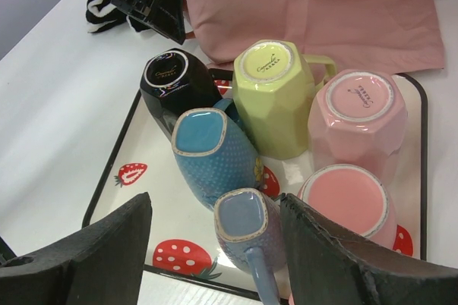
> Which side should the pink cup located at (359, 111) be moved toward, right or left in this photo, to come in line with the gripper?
Left.
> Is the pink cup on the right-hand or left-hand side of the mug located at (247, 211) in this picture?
Right.
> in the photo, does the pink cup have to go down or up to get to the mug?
Down.
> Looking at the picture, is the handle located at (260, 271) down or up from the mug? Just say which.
Down.
